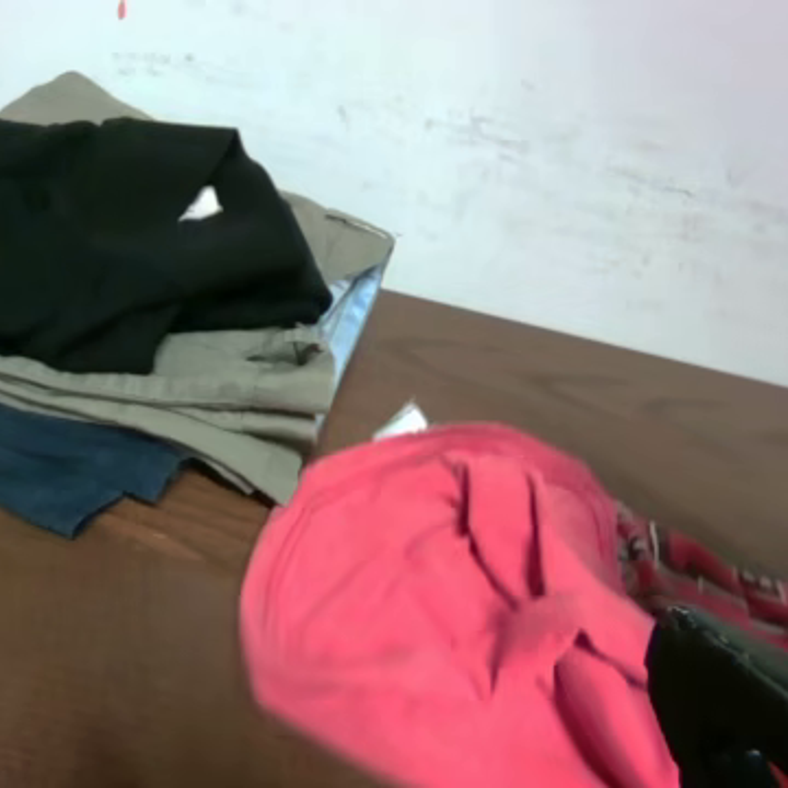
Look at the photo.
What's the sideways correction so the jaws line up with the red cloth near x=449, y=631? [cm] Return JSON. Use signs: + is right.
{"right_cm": 5.3}
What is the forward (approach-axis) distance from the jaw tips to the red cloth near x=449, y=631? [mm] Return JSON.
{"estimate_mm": 142}
